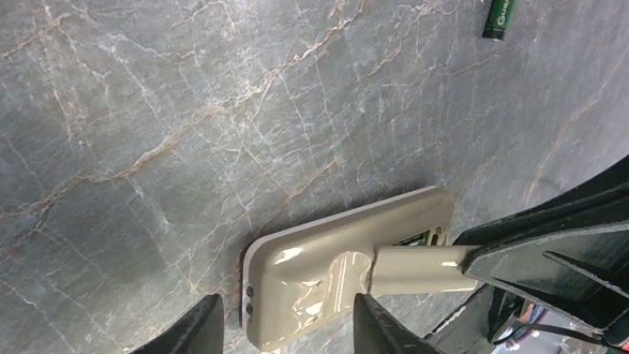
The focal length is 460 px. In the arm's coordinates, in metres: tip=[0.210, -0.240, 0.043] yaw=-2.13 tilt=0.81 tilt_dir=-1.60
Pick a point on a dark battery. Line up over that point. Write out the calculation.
Dark battery: at (498, 17)
Spot straight below the gripper: (221, 261)
Gap right in the image ≈ 0.166 m
Gap up in the image ≈ 0.077 m
Image right, in the arm's axes = (cos(yaw), sin(yaw)) = (cos(-2.13), sin(-2.13)) = (-0.531, -0.848)
Image up, in the arm's axes = (-sin(yaw), cos(yaw)) = (0.848, -0.531)
Move = gap right × image right + gap up × image up = 0.166 × (-0.531, -0.848) + 0.077 × (0.848, -0.531) = (-0.023, -0.182) m
Target = tip + move = (0.210, -0.240) + (-0.023, -0.182) = (0.187, -0.422) m
Length of the move = √((-0.023)² + (-0.182)²) = 0.183 m
Lined up before moving (within 0.02 m)? 0.183 ≥ 0.02, so no
